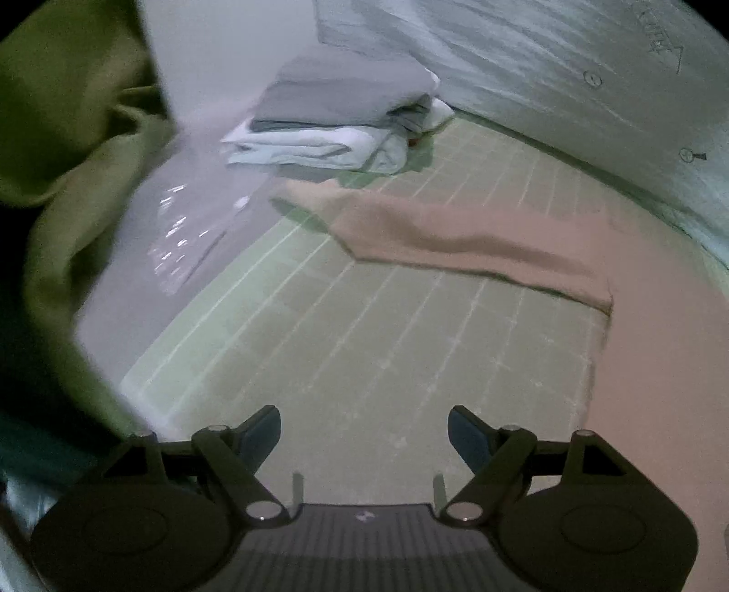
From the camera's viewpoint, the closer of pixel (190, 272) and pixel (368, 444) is pixel (368, 444).
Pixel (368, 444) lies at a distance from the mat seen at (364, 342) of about 78 mm.
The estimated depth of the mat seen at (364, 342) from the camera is 255 mm.
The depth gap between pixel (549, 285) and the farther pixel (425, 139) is 159 mm.
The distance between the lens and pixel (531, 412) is 228 mm.
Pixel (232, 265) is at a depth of 295 mm.
